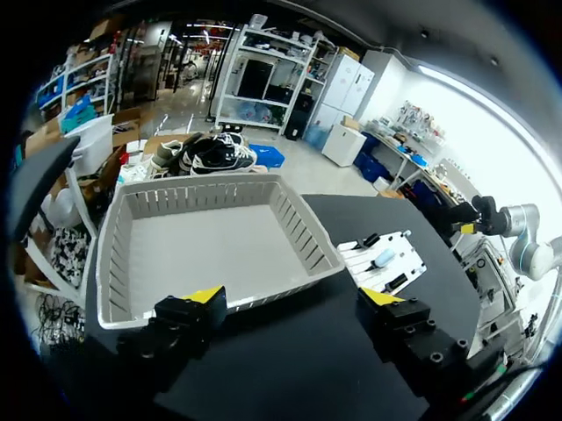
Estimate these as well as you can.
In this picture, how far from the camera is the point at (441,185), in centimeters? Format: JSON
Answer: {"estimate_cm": 203.5}
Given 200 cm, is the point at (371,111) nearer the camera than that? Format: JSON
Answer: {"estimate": false}
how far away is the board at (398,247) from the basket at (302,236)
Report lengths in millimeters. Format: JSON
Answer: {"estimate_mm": 321}
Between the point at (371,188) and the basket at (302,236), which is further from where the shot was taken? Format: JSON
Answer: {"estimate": "point at (371,188)"}
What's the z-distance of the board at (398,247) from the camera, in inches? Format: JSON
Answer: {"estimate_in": 18.7}
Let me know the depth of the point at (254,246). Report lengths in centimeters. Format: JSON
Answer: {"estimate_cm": 33.5}
